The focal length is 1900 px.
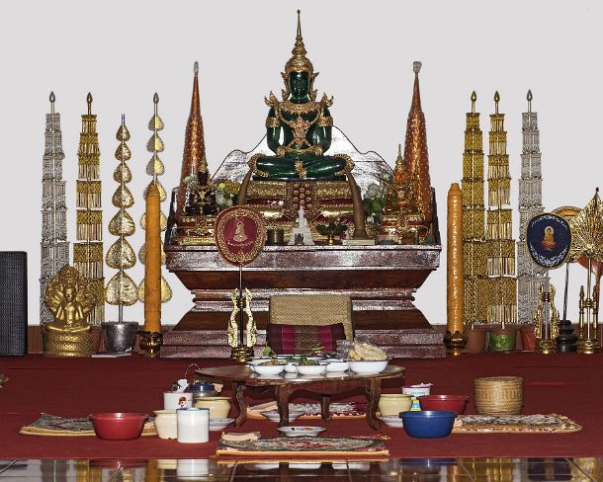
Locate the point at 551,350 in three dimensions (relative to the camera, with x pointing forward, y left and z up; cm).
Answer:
(1108, -146, -64)

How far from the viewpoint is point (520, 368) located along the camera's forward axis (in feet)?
32.6

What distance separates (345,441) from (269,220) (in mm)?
5578

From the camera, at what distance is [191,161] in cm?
1229

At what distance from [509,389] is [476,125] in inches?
193

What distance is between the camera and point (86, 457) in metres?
6.18

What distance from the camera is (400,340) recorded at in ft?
35.0

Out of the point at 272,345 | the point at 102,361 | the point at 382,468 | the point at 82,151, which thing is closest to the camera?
the point at 382,468

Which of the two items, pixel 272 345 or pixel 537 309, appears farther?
pixel 537 309

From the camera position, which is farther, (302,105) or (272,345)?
(302,105)

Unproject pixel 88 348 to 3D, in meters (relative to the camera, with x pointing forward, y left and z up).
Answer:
(11.25, 1.26, -0.64)

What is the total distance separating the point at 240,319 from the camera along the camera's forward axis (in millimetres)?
10425

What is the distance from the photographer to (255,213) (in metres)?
10.9

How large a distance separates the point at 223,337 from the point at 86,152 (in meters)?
2.13

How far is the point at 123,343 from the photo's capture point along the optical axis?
1164 centimetres

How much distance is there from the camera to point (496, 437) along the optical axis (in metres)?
6.80

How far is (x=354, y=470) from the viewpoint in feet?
19.1

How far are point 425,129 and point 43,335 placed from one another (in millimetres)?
2878

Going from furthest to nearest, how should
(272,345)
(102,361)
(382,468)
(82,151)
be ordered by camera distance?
(82,151) > (102,361) > (272,345) > (382,468)

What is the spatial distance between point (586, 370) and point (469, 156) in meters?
2.86

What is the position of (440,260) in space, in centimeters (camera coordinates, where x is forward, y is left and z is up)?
(1192, -87, -12)

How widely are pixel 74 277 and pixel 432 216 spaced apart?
230 cm
